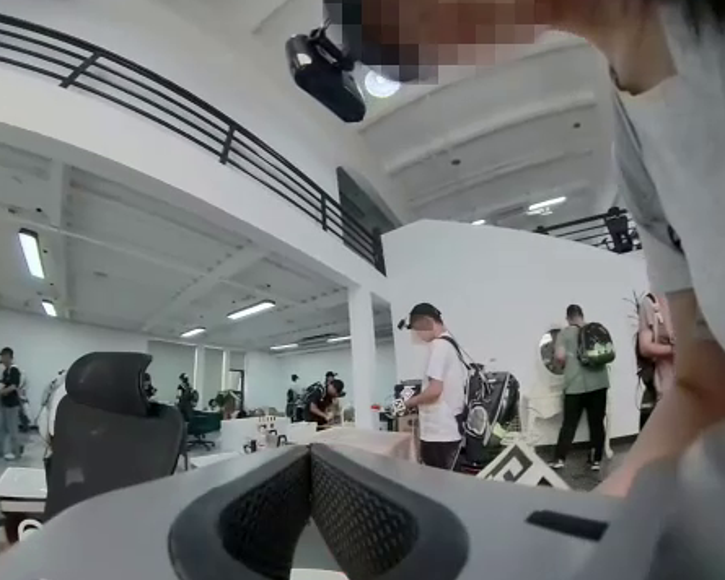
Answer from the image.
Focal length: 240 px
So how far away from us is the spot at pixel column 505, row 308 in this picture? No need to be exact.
roughly 3.4 m
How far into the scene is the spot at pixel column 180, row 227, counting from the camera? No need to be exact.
roughly 2.1 m
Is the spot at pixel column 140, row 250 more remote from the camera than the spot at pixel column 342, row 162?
nope
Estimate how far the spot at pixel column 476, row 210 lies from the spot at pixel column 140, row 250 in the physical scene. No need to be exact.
roughly 8.5 m
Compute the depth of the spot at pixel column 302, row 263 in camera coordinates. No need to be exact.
roughly 2.7 m
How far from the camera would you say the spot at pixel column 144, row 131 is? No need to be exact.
roughly 1.2 m
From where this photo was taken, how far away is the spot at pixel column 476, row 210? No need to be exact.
roughly 7.7 m
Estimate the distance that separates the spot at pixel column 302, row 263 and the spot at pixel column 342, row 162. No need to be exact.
roughly 2.9 m
